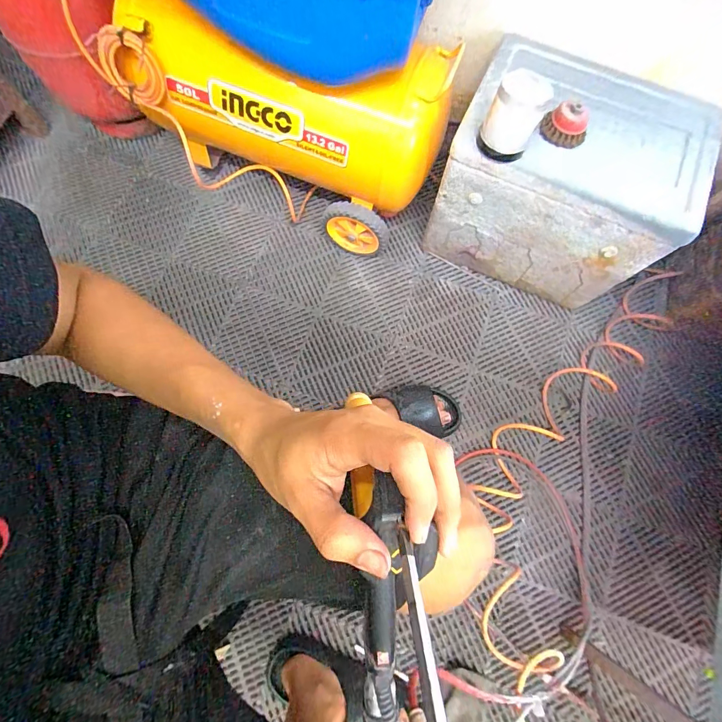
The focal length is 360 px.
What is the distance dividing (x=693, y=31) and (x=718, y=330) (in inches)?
22.31

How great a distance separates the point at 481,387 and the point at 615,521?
39.5 cm

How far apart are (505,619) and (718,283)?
0.842 meters

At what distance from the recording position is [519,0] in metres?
0.641

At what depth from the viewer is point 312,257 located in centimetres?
90.8

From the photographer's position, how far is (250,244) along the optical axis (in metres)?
0.921

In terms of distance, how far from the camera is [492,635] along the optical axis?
712 mm

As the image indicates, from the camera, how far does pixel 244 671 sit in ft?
2.252

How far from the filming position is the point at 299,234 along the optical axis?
0.926 meters

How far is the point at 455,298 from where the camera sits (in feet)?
2.939

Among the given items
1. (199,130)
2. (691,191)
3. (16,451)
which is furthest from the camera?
(199,130)

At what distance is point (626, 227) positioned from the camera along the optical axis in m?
0.606

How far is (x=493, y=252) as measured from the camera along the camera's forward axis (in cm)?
81.3

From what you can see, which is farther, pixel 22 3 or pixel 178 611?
pixel 22 3

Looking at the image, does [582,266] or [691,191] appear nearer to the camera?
[691,191]

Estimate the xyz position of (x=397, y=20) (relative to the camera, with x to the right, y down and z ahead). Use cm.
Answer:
(5.0, -46.2, 49.0)

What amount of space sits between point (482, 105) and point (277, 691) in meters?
1.108

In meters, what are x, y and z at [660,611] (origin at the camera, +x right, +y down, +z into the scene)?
(0.613, 0.511, 0.739)

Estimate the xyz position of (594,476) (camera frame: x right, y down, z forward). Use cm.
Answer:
(51.9, 25.7, 80.2)

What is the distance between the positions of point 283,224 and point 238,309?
0.837 ft

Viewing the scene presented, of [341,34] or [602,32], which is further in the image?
[602,32]

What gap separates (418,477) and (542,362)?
0.809m

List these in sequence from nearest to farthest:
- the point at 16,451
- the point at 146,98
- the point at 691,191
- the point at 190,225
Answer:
the point at 16,451, the point at 691,191, the point at 146,98, the point at 190,225
